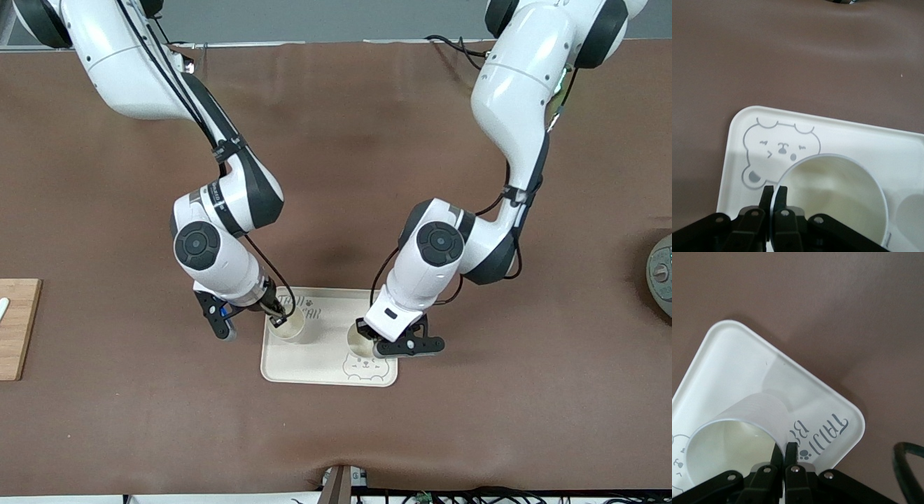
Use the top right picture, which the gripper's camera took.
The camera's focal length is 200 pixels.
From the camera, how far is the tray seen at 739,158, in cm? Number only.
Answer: 24.9
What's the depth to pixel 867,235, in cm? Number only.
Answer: 15.3
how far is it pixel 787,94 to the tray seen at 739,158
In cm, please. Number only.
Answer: 10.4
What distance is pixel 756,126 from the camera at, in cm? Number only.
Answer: 25.7
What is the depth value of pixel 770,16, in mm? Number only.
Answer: 278
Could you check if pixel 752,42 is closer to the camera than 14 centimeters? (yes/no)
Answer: No
